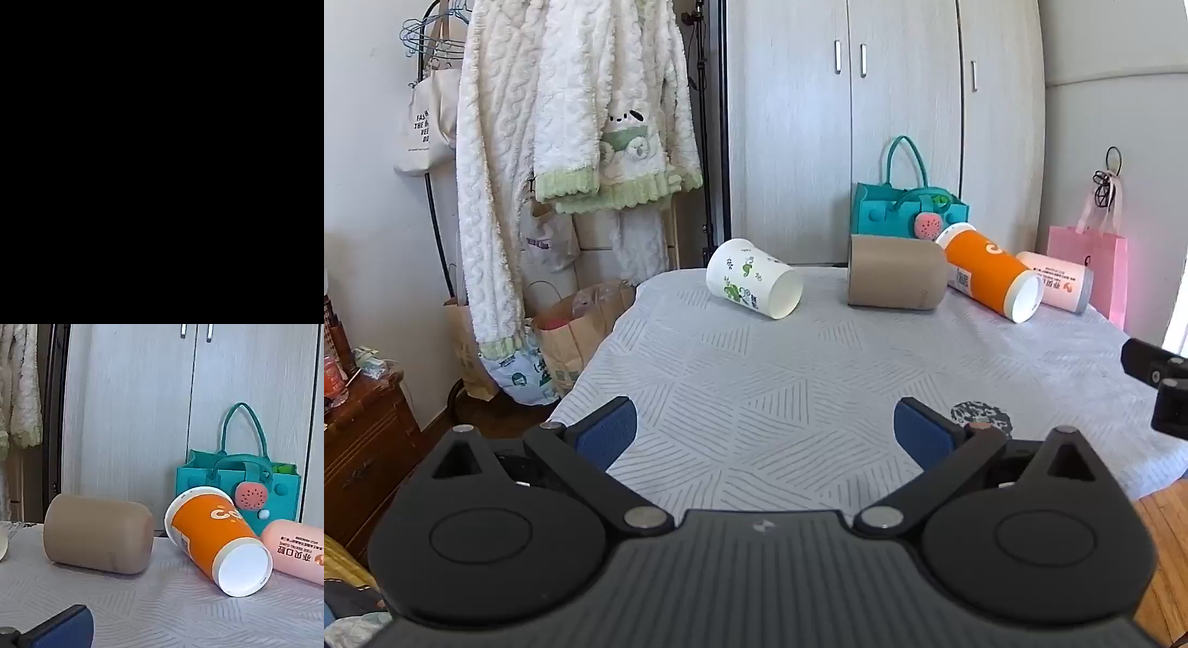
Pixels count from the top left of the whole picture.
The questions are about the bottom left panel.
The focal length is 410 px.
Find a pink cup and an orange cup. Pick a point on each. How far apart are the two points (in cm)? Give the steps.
Pink cup: at (314, 553), depth ≈ 42.8 cm
Orange cup: at (219, 542), depth ≈ 39.8 cm
Difference in the image plane ≈ 10.2 cm
Depth difference = 42.8 - 39.8 = 3.0 cm
Distance = sqrt(difference in the image plane^2 + depth difference^2) = sqrt(10.2^2 + 3.0^2) = 10.6 cm
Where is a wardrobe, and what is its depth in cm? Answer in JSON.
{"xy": [245, 352], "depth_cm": 107.8}
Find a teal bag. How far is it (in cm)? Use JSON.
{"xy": [233, 480], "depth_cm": 96.0}
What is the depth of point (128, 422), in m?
1.08
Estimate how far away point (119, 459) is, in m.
1.10
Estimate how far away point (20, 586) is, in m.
0.35
